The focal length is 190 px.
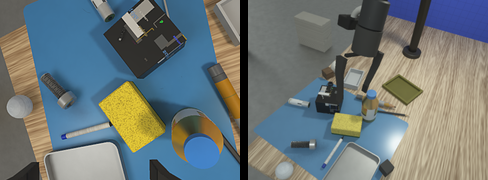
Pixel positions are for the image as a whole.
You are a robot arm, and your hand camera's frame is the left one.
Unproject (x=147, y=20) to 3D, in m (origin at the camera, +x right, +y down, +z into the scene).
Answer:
(0.035, -0.088, 0.245)

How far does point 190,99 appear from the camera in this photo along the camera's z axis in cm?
29.1

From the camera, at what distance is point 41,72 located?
356mm

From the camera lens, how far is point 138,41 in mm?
249

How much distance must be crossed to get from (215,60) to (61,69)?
0.825ft

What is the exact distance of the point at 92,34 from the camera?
326 millimetres

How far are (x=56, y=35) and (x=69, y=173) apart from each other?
9.89 inches

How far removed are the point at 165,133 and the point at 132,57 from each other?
0.438ft

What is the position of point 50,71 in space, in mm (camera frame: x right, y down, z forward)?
(-128, -34, 351)

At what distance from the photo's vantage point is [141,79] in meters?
0.31

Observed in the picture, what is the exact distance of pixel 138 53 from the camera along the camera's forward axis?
0.25 m

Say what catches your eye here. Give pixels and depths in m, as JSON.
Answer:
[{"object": "box", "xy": [145, 37], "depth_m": 0.247}, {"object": "pen", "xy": [86, 130], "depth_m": 0.327}, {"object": "marker", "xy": [238, 110], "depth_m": 0.259}, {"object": "tray", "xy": [89, 175], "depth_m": 0.337}, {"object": "bolt", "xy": [122, 34], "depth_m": 0.251}, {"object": "bottle", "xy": [196, 138], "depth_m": 0.179}]

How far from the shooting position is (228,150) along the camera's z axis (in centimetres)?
28.1

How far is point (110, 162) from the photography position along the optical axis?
32.6 cm
